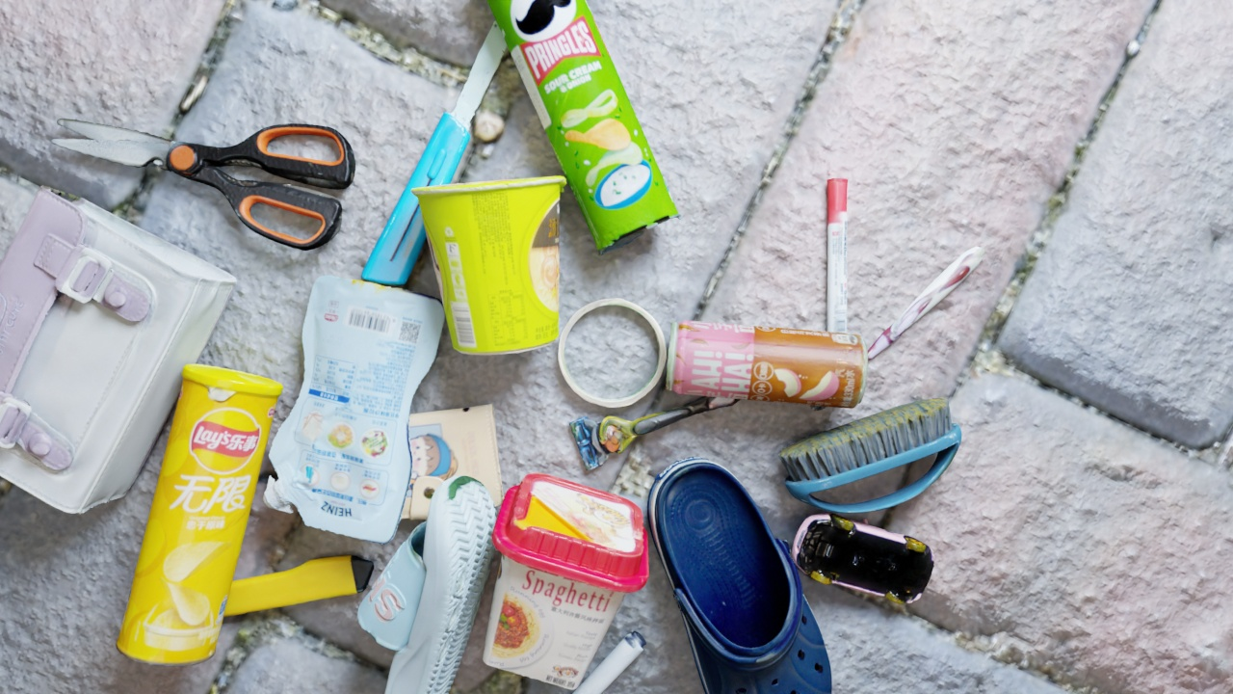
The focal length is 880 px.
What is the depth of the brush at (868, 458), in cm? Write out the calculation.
Edge pixels: (787, 489), (961, 429)
Real size parallel to the image plane ≈ 14.4 cm
Apparent size = √((961 - 787)² + (489 - 429)²) = 184 px
Distance from the camera = focal length · real size / apparent size = 880 · 14.4 / 184 = 68.9 cm
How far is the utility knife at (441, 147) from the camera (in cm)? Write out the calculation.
Edge pixels: (503, 34), (378, 283)
Real size parallel to the image plane ≈ 21.6 cm
Apparent size = √((503 - 378)² + (283 - 34)²) = 279 px
Distance from the camera = focal length · real size / apparent size = 880 · 21.6 / 279 = 68.1 cm
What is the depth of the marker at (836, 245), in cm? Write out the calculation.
Edge pixels: (837, 178), (836, 331)
Real size parallel to the image plane ≈ 12.2 cm
Apparent size = √((837 - 836)² + (331 - 178)²) = 153 px
Distance from the camera = focal length · real size / apparent size = 880 · 12.2 / 153 = 70.2 cm
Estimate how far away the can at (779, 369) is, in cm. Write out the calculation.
Edge pixels: (667, 357), (866, 372)
Real size parallel to the image plane ≈ 15.2 cm
Apparent size = √((866 - 667)² + (372 - 357)²) = 200 px
Distance from the camera = focal length · real size / apparent size = 880 · 15.2 / 200 = 66.9 cm
